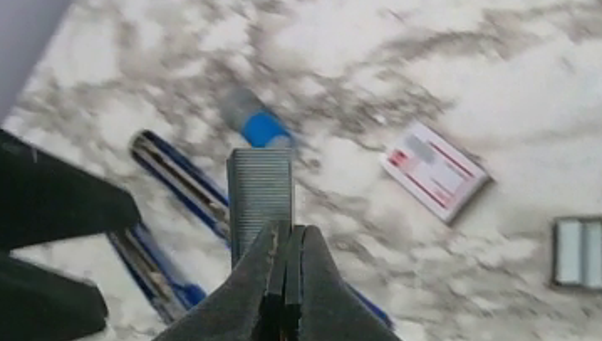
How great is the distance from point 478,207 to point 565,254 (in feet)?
0.209

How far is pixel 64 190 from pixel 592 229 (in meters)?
0.284

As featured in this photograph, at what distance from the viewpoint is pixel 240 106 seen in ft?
1.794

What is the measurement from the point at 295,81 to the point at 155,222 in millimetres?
158

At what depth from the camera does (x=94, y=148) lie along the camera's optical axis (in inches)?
26.57

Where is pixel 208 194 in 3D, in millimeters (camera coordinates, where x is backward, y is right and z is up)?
(-535, -67, -17)

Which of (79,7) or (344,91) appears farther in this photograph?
(79,7)

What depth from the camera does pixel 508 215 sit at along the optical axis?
42.4 cm

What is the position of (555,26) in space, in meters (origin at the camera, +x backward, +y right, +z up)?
(-0.461, 0.164, 0.093)

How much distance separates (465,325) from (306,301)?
330mm

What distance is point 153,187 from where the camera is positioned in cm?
60.6

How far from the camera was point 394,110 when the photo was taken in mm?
504

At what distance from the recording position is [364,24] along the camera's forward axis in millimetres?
555

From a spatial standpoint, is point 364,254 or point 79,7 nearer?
point 364,254

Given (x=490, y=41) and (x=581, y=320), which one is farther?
(x=490, y=41)

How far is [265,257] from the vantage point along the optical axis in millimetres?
121

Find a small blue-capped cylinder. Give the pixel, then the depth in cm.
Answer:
(259, 128), 53.0 cm

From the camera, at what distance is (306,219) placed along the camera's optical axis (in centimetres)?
50.5
